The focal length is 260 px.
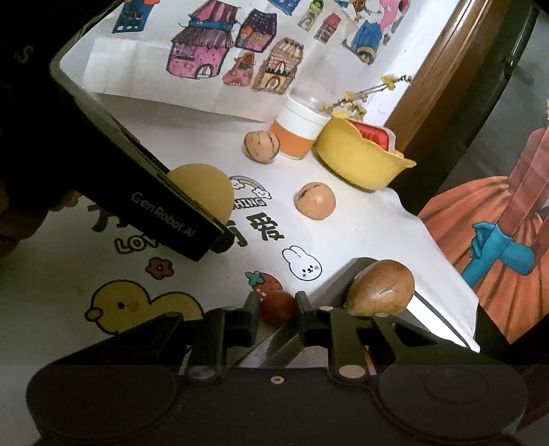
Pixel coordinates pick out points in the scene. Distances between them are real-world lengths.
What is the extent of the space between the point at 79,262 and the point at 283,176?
0.938 feet

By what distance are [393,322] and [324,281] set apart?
0.15m

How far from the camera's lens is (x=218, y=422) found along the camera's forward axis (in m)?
0.04

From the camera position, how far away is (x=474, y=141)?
551 mm

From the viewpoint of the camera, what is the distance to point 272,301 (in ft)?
0.48

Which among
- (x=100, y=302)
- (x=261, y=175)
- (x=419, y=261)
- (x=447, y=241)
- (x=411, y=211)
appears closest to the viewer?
(x=100, y=302)

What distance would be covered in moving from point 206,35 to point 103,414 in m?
0.35

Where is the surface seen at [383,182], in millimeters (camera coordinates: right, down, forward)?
(201, -103, 449)

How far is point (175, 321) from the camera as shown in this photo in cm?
8.0

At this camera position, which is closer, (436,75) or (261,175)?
(261,175)

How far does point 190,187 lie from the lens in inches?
6.45

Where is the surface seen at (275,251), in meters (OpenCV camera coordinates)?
(-0.001, 0.013, 0.229)

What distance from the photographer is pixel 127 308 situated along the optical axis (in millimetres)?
127

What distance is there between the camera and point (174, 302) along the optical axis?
0.15 m

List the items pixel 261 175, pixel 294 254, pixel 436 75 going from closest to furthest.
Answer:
pixel 294 254 < pixel 261 175 < pixel 436 75

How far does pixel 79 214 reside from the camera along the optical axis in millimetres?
150

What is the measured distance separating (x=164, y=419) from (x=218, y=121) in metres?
0.39

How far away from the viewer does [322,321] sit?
0.333 ft

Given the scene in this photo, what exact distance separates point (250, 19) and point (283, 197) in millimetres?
244

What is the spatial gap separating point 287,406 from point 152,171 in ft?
0.27

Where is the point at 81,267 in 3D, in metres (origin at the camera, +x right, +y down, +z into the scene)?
(-0.123, 0.019, 0.126)

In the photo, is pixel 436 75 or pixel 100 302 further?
pixel 436 75

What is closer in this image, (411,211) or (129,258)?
(129,258)
